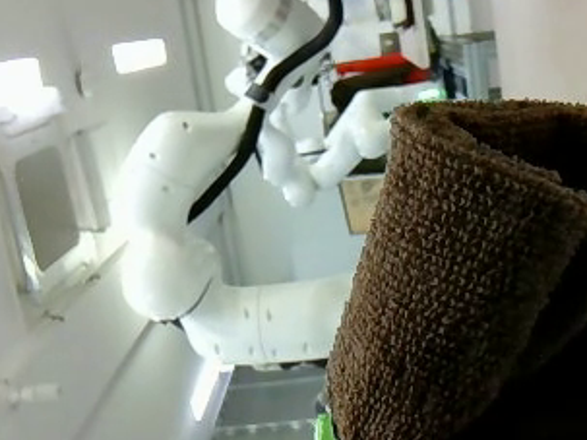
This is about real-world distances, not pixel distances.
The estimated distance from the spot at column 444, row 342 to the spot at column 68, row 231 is 11.5 ft.
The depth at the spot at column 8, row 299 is 9.1 ft.
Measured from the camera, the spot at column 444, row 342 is 0.3 ft away.
